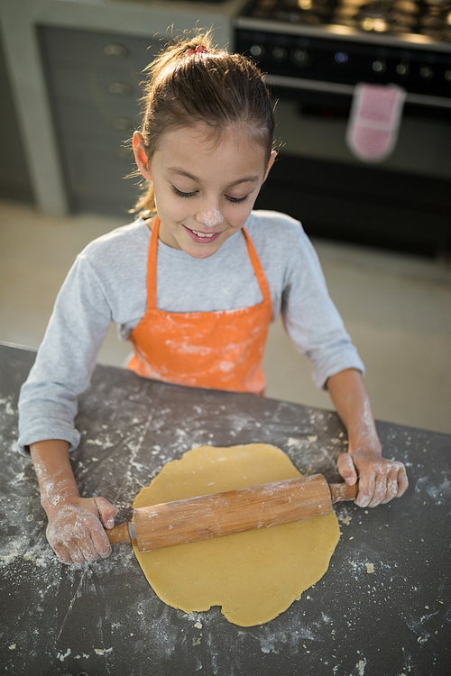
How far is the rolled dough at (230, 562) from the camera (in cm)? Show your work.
Edge pixels: (133, 543), (338, 541)
True span ≈ 32.4 cm
Apparent span = √((338 - 133)² + (543 - 541)²) = 205 px
Focal length ≈ 500 px
Depth = focal length × true span / apparent span = 500 × 32.4 / 205 = 79.0 cm
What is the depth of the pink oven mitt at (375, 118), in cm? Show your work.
Edge pixels: (381, 85), (366, 161)
True span ≈ 34.3 cm
Apparent span = √((381 - 366)² + (161 - 85)²) = 77 px
Depth = focal length × true span / apparent span = 500 × 34.3 / 77 = 222.7 cm
